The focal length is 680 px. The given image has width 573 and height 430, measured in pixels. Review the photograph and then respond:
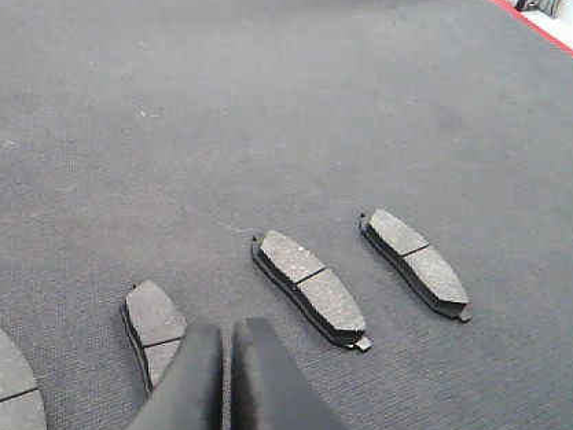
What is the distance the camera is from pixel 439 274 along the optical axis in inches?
20.25

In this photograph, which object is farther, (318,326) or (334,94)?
(334,94)

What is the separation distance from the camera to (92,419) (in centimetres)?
37.1

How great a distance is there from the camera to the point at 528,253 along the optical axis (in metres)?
0.583

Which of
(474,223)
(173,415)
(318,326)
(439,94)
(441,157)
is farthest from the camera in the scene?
(439,94)

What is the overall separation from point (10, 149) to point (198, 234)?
16.3 centimetres

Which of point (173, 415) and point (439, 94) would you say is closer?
point (173, 415)

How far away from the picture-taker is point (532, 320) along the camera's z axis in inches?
20.65

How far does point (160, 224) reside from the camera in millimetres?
491

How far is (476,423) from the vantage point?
44.2 centimetres

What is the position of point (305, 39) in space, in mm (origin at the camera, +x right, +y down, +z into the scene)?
(21, -199, 767)

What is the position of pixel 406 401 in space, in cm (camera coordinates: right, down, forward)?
(7.4, 11.8, 44.0)

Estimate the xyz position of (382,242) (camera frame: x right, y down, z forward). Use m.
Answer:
(0.073, 0.021, 0.529)

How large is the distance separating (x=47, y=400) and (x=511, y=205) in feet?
1.429

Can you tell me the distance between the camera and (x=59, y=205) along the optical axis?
47.9cm

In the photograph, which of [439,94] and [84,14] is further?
[439,94]

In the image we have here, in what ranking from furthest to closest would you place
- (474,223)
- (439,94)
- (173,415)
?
(439,94) → (474,223) → (173,415)

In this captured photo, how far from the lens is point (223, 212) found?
520mm

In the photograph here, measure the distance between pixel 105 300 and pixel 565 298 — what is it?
13.96 inches

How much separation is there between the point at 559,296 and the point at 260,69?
1.141ft

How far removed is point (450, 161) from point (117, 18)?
368mm

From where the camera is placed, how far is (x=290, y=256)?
0.488 metres

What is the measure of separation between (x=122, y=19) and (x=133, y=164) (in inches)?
9.33
